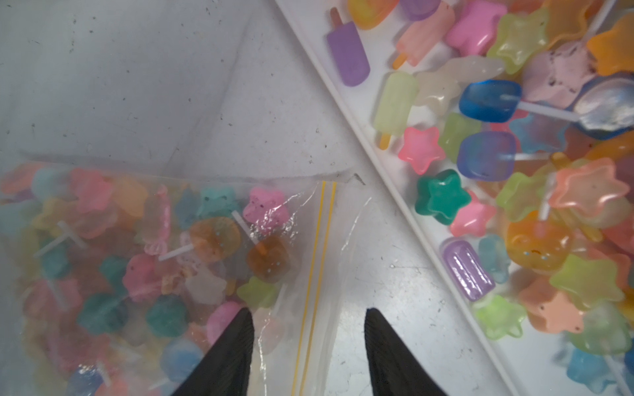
Tell me whether the white tray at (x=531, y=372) or the ziploc bag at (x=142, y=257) is closer to the end effector's fingertips.
the ziploc bag
The yellow zip strip at (x=324, y=250), left or right of the fingertips, and how much (mm)?
7 mm right
how far ahead of the gripper tips is the yellow zip strip at (x=324, y=250) along its axis
I need it in mm.
about 36 mm
